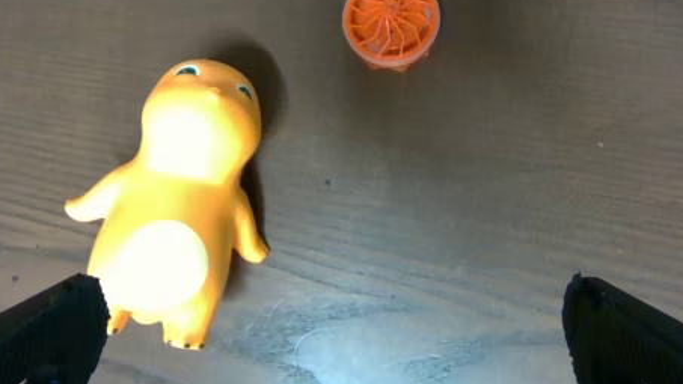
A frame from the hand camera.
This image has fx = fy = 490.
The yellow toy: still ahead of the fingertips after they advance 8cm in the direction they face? Yes.
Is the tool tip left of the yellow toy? No.
